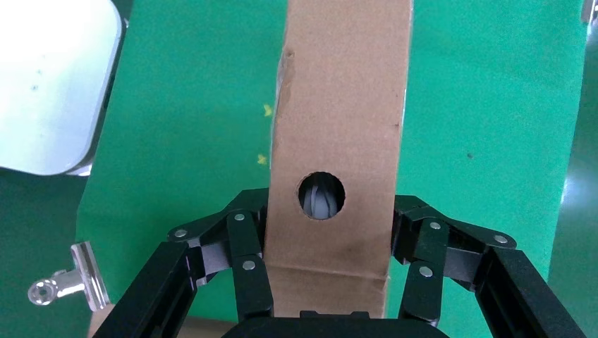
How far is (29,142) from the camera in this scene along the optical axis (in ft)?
1.203

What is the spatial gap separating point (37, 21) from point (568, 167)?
690 mm

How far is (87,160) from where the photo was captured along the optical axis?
14.79 inches

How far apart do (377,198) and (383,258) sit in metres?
0.024

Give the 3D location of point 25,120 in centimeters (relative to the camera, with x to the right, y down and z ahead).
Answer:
(-33.2, -6.3, 36.7)

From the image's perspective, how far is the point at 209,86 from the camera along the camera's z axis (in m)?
0.372

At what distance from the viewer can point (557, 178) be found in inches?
15.36

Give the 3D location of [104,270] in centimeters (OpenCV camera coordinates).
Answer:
(-23.5, 11.8, 36.5)

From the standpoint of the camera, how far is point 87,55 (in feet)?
1.223

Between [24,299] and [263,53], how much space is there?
1.362ft

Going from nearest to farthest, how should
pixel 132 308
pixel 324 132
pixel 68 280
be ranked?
pixel 132 308 → pixel 324 132 → pixel 68 280

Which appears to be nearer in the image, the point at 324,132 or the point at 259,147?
the point at 324,132

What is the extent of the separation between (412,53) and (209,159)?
28.4 centimetres

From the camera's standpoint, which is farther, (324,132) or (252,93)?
(252,93)

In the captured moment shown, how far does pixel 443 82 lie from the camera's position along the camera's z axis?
38.4 centimetres

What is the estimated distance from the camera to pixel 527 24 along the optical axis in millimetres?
390

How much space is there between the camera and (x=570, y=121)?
39.1cm
